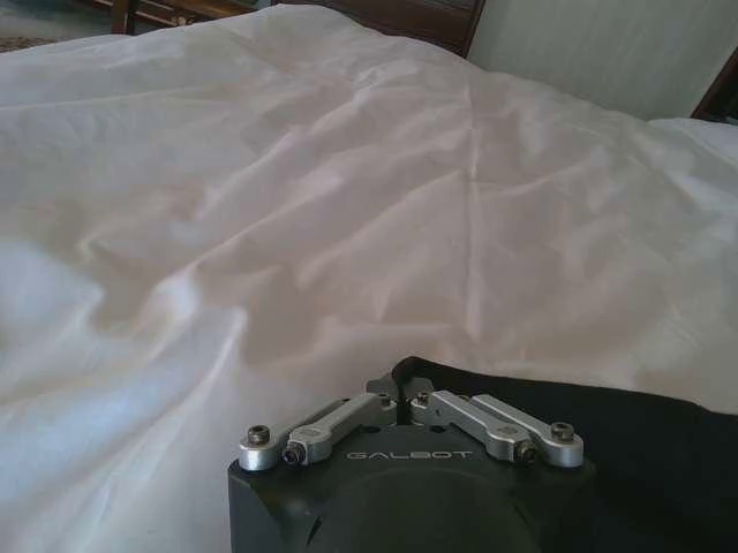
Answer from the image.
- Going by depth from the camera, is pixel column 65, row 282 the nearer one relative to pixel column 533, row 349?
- yes
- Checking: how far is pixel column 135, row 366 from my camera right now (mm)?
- Around 194mm.
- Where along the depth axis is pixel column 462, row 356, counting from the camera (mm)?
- Roughly 265mm from the viewpoint.
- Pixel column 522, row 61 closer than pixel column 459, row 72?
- no
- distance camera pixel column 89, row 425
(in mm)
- Roughly 172mm from the viewpoint.
